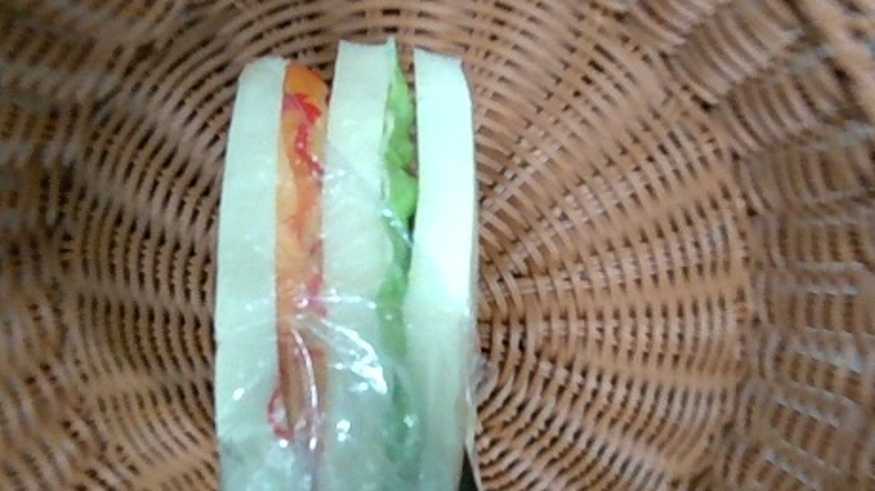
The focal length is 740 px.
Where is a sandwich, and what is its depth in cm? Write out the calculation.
Pixel: (347, 328)
Edges: (215, 355), (474, 355)
Span in pixels = 474 - 215 = 259 px
True span ≈ 4.4 cm
Depth = focal length · true span / span in pixels = 740 · 4.4 / 259 = 12.6 cm
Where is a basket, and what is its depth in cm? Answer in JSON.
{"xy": [706, 176], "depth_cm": 21.5}
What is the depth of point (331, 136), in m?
0.13
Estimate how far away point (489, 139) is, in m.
0.21
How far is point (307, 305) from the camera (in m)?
0.12
